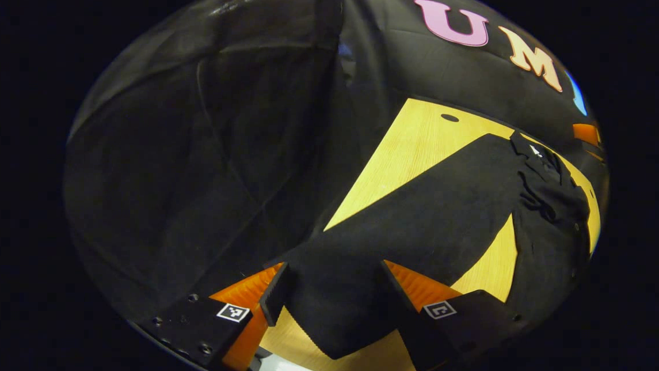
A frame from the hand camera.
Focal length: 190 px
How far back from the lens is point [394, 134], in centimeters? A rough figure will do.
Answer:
I'd estimate 32 centimeters.
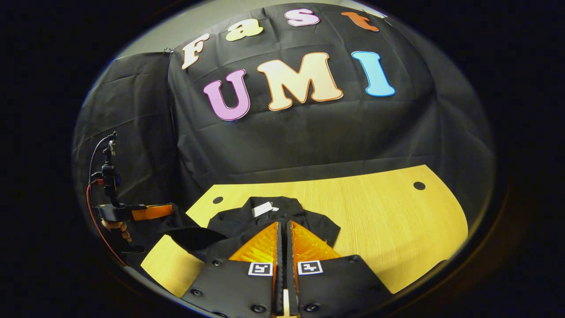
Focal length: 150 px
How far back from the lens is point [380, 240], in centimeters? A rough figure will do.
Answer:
I'd estimate 23 centimeters.
